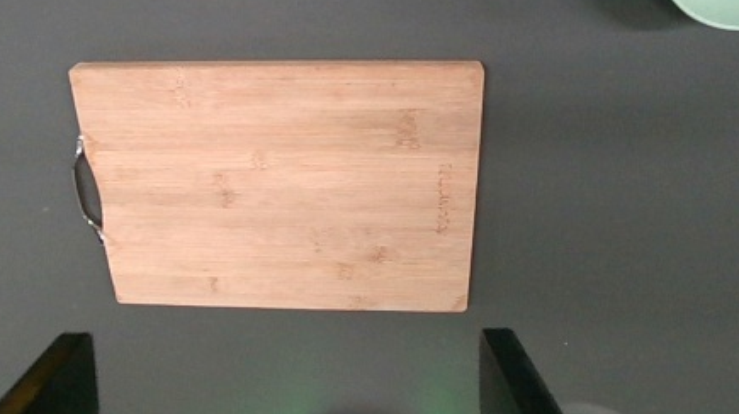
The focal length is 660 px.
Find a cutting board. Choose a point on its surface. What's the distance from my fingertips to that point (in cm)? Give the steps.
Where the fingertips would meet: at (289, 373), depth ≈ 16.4 cm
Cutting board: at (294, 185), depth ≈ 55.9 cm
Forward = object depth − fingertip depth = 55.9 − 16.4 = 39.5 cm
Right of the fingertips ≈ -2.1 cm
Down from the fingertips ≈ -1.0 cm
Total distance = √(forward² + right² + down²) = √(39.5² + (-2.1)² + (-1.0)²) = 39.6 cm
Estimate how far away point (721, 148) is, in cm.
53.1
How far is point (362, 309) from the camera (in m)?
0.609
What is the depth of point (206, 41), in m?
0.524
